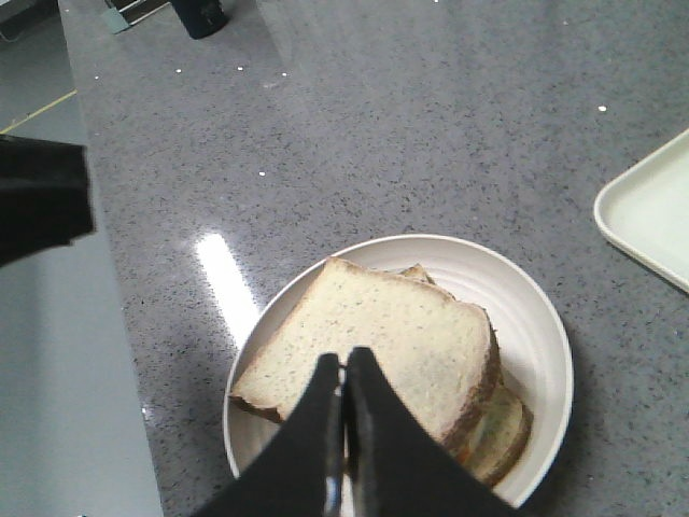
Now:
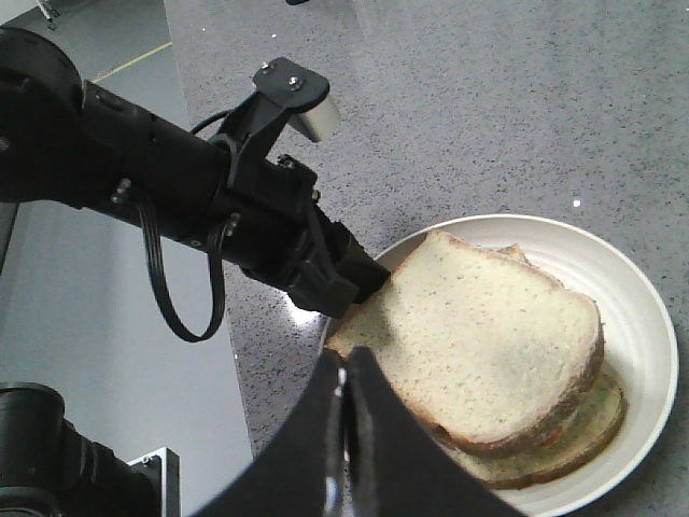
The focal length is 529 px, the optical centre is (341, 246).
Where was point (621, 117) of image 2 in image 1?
[511, 131]
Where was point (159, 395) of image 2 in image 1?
[98, 453]
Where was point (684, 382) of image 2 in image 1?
[584, 388]
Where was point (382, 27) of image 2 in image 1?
[286, 56]
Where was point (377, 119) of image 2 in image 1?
[283, 147]
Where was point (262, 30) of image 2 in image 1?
[166, 66]
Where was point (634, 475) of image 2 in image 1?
[544, 488]
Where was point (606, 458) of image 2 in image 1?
[514, 474]
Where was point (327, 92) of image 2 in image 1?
moved
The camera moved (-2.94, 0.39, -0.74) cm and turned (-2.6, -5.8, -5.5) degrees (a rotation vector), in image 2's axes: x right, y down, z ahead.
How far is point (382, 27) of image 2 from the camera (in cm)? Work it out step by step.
Same point in image 1: (286, 56)
Lens distortion: small
With the camera's turn undone = (286, 56) rotated by (2.6, 5.8, 5.5) degrees = (359, 27)
Shift in x = 359 − 382 = -23 px
Pixels from centre = 359 − 341 = 18 px
Depth = (focal length × move right − pixels from centre × move ahead) ÷ shift = (529 × (-2.94) − 18 × (-0.74)) ÷ (-23) = (-1555.26 − (-13.32)) ÷ (-23) = -1541.94 ÷ (-23) = 67.0 cm
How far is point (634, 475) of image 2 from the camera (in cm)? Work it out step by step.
Same point in image 1: (544, 488)
Lens distortion: small
With the camera's turn undone = (544, 488) rotated by (2.6, 5.8, 5.5) degrees = (579, 490)
Shift in x = 579 − 634 = -55 px
Pixels from centre = 579 − 341 = 238 px
Depth = (focal length × move right − pixels from centre × move ahead) ÷ shift = (529 × (-2.94) − 238 × (-0.74)) ÷ (-55) = (-1555.26 − (-176.12)) ÷ (-55) = -1379.14 ÷ (-55) = 25.1 cm
